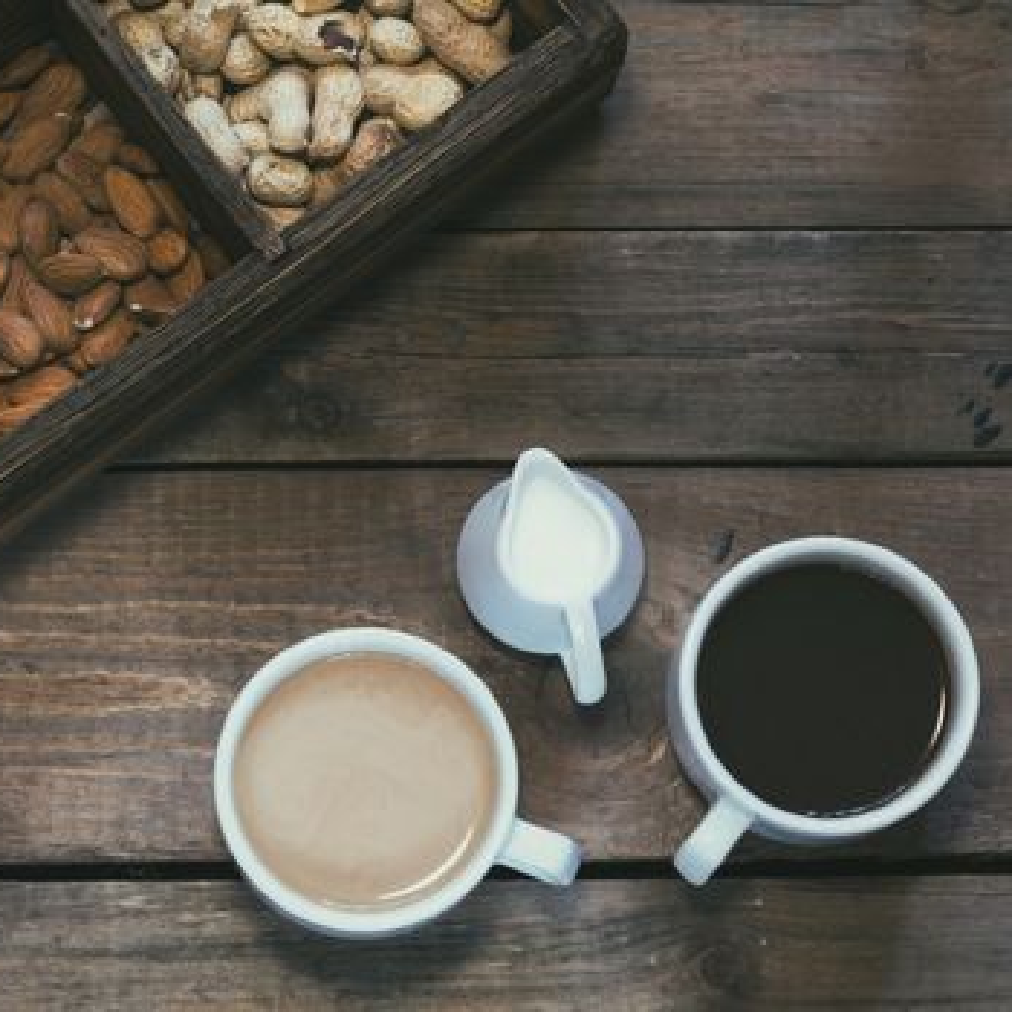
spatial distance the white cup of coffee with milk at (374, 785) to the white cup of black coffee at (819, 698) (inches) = 5.4
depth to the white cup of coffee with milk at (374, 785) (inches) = 40.1
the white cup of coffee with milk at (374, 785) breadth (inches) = 3.7
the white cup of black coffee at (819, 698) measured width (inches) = 3.6
